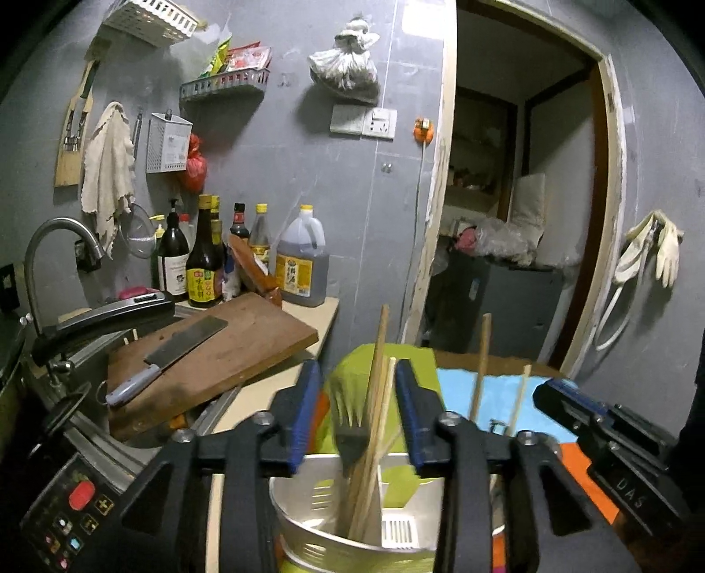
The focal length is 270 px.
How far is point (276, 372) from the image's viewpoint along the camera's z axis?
410mm

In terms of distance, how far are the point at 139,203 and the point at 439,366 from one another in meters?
0.799

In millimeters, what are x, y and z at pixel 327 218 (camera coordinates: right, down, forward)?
(-71, -210, 700)

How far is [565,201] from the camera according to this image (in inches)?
41.78

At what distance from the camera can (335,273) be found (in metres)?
0.748

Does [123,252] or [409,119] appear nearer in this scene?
[123,252]

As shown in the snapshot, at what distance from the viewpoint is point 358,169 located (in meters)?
0.651

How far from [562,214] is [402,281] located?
113.6 cm

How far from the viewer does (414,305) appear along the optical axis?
2.531ft

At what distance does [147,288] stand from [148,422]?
0.482 metres

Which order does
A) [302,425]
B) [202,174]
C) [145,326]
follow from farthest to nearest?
[202,174]
[145,326]
[302,425]

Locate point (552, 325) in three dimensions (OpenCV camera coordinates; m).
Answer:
(1.037, 0.147, 1.128)

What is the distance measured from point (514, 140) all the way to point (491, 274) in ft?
4.317

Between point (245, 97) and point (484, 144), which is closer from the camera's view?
point (245, 97)

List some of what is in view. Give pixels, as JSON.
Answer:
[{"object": "cup", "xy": [309, 520]}]

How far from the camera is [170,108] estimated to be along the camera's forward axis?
482 mm

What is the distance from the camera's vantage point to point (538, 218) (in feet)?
4.283

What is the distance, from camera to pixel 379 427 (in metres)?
0.150
